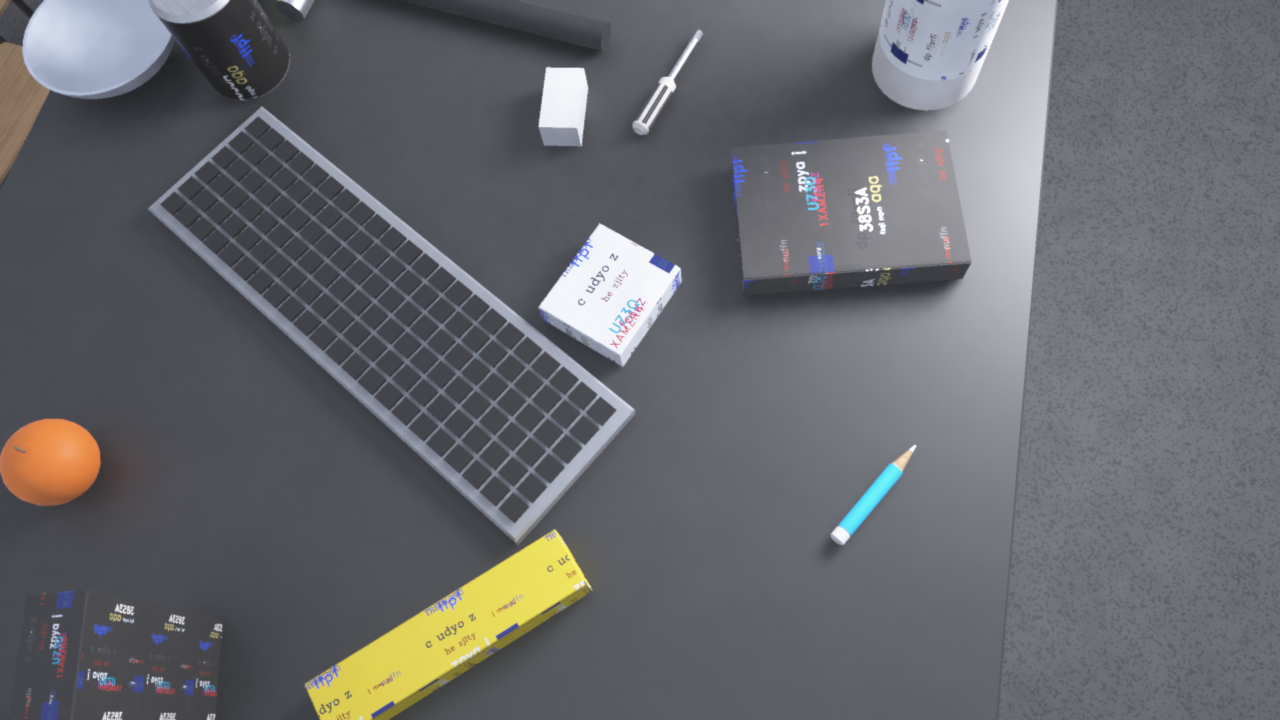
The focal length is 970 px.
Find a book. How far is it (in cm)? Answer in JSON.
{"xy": [848, 213], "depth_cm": 74.9}
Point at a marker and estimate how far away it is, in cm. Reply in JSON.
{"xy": [870, 499], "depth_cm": 68.7}
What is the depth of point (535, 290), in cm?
77.7
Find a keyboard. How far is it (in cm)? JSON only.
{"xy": [395, 322], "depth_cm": 75.7}
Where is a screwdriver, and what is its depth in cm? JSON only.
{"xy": [662, 92], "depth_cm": 81.6}
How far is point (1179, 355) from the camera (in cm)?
145.2
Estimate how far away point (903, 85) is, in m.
0.790
